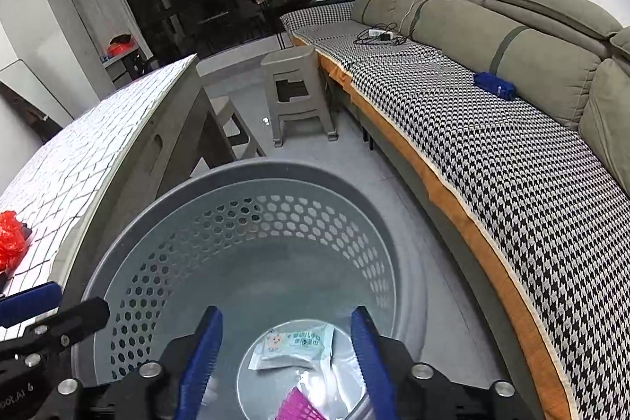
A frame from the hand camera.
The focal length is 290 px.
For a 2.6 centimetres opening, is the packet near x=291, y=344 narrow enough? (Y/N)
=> N
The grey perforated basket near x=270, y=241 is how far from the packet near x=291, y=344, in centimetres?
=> Roughly 15.2 centimetres in a straight line.
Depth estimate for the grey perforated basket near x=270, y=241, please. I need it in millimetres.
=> Around 315 millimetres.
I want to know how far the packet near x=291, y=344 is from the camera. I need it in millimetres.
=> I'd say 378 millimetres.
